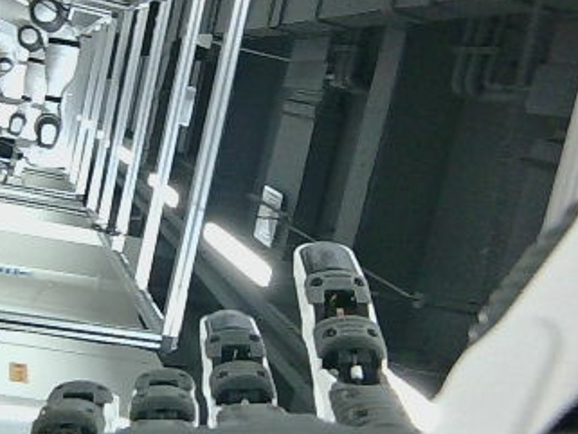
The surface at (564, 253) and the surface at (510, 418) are 1.9 centimeters apart.
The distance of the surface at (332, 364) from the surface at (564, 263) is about 12.1 centimeters.
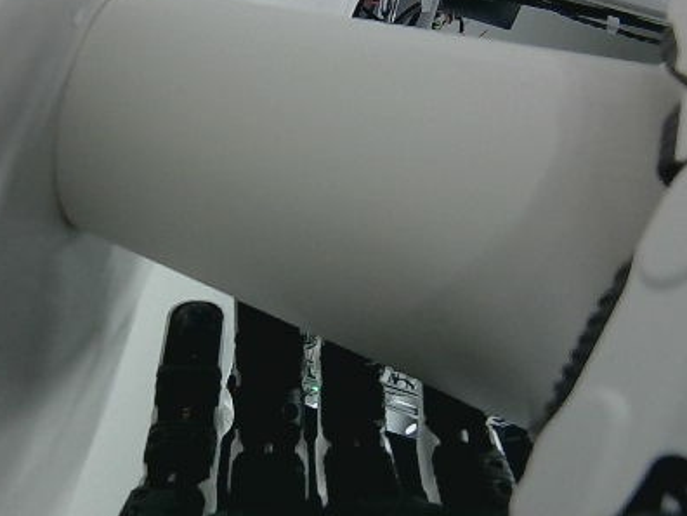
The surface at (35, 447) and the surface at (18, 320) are 4.6 centimeters apart.
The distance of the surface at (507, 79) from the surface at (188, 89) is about 5.3 centimeters.
